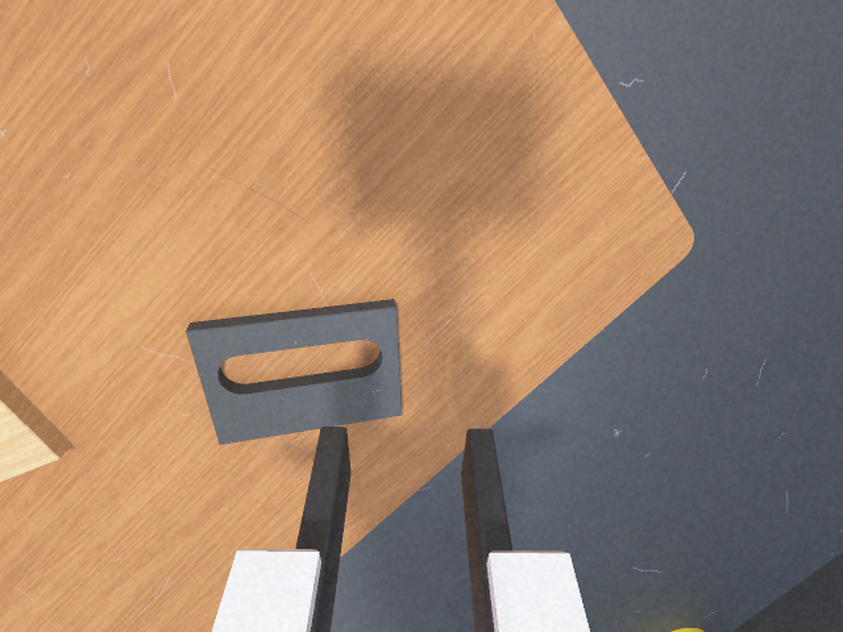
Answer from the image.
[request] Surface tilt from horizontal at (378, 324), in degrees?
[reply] 0
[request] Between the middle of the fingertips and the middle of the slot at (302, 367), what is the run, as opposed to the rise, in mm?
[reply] 36
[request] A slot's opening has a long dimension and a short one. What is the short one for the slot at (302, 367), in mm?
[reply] 20
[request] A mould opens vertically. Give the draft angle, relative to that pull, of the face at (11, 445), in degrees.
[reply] 90
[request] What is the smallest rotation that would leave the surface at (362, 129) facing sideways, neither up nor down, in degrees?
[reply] 90
